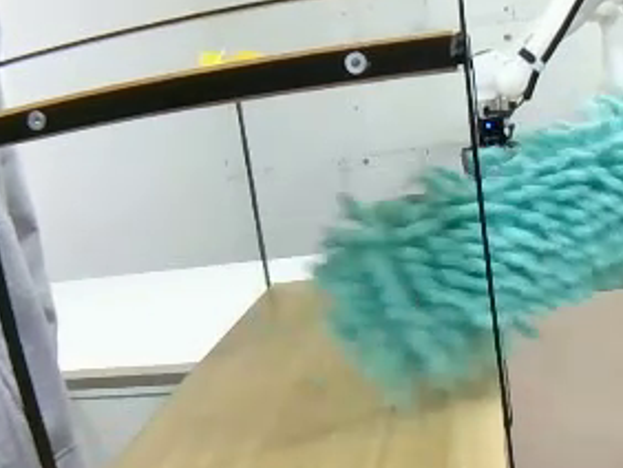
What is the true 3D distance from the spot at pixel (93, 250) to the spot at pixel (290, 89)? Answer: approximately 7.0 feet
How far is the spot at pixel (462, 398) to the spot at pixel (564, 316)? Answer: approximately 2.1 feet
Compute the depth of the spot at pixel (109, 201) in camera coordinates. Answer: approximately 8.0 feet
